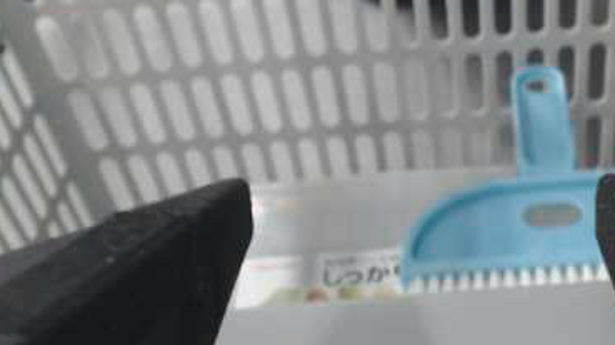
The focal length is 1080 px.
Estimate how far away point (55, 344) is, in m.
0.092
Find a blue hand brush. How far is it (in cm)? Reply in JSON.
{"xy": [522, 230], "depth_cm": 41.3}
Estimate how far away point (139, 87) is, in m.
0.510
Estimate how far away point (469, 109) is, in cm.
50.0
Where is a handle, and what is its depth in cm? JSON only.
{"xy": [537, 87], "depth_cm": 47.9}
